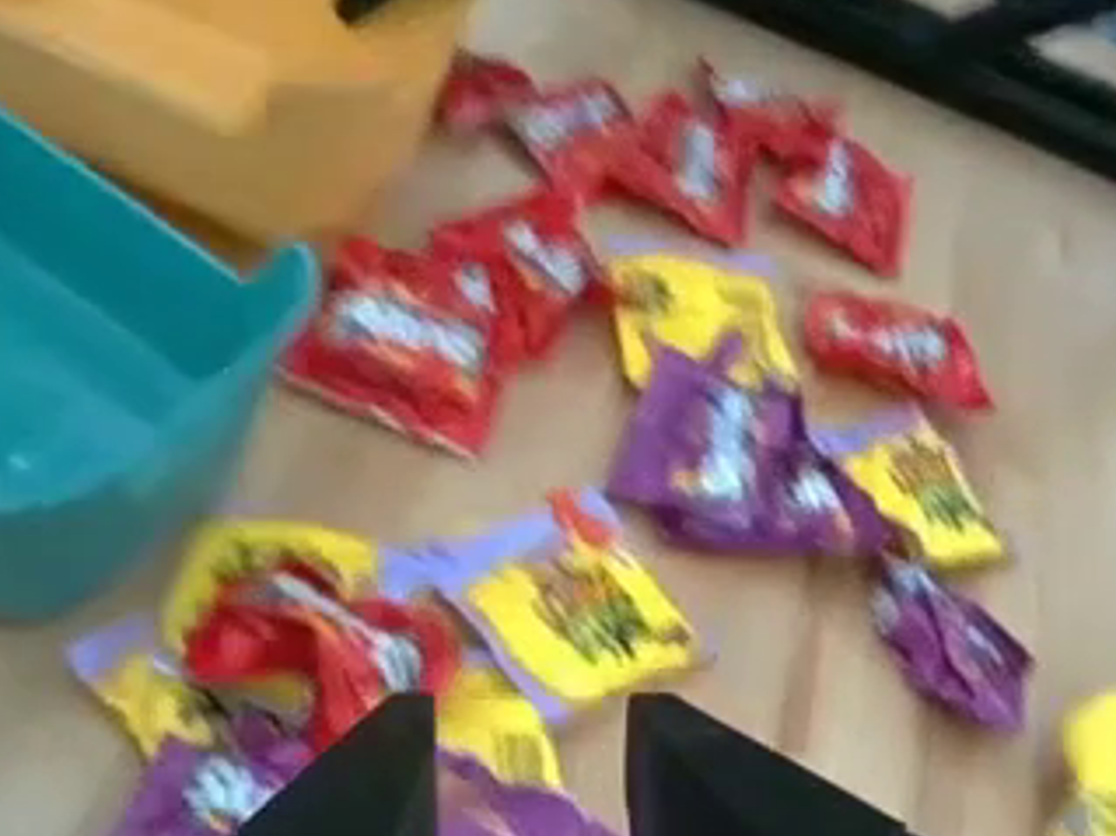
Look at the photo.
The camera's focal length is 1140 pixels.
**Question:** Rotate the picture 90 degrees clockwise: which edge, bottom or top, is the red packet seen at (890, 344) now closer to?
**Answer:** bottom

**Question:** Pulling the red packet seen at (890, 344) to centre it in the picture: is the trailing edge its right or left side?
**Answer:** right

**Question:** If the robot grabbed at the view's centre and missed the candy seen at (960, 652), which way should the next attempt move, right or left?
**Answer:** right

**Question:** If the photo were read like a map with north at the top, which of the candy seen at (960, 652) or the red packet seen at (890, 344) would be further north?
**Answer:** the red packet

